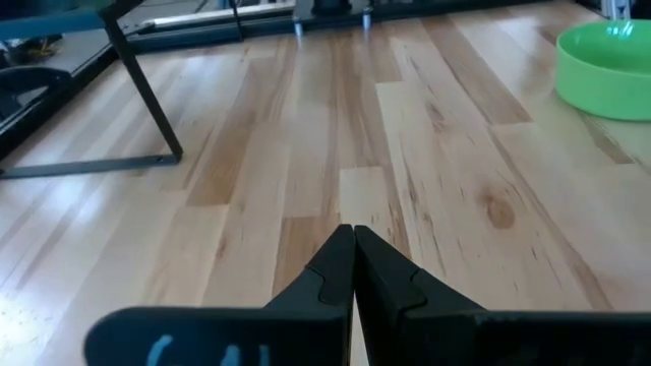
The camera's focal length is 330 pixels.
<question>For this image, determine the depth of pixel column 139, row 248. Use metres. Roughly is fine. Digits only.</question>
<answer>0.24</answer>
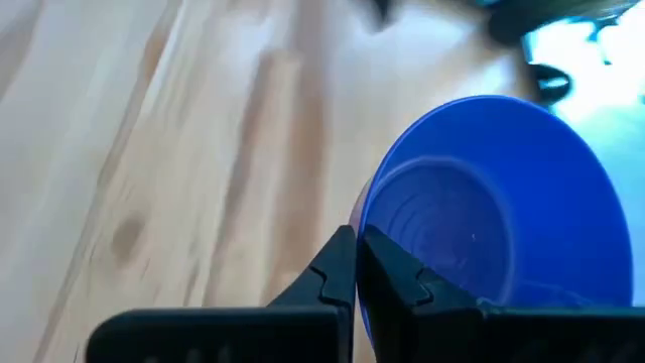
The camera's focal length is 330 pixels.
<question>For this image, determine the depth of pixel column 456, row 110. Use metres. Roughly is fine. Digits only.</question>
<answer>0.13</answer>
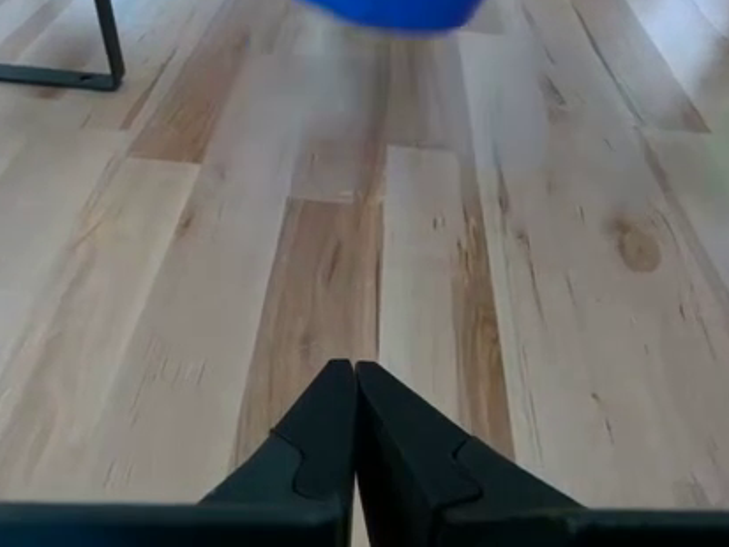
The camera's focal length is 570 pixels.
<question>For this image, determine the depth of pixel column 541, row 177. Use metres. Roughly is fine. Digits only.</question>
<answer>0.29</answer>
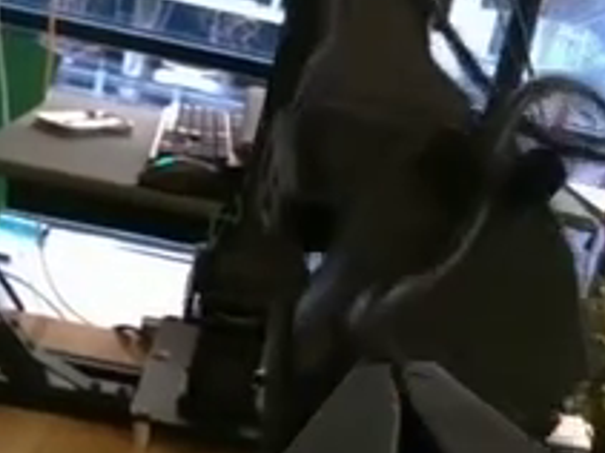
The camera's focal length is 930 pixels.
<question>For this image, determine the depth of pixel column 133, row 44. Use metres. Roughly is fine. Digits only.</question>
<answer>3.58</answer>
